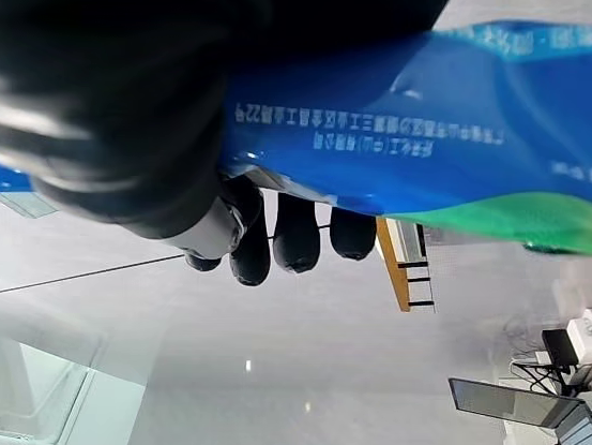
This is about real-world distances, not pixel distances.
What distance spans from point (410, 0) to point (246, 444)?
5.362 feet

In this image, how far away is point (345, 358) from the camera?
105.1cm

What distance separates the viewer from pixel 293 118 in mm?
79

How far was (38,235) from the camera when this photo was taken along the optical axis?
644mm

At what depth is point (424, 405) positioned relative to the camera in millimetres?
1233

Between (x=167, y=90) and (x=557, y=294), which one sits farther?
(x=557, y=294)

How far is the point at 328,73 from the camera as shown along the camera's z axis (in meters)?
0.081

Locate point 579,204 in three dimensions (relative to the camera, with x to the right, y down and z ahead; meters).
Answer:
(0.056, -0.003, 0.072)

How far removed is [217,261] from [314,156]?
60 millimetres

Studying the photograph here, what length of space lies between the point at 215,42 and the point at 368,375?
124.8 cm

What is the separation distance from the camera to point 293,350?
1.032 metres

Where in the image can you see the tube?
[424, 174]

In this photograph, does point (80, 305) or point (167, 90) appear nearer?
point (167, 90)

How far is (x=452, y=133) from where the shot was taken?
0.075m

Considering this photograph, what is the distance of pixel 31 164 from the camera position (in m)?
0.057

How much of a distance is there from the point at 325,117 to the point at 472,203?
0.037 meters

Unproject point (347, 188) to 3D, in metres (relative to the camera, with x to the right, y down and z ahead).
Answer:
(0.012, -0.008, 0.081)

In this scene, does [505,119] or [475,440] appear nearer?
[505,119]
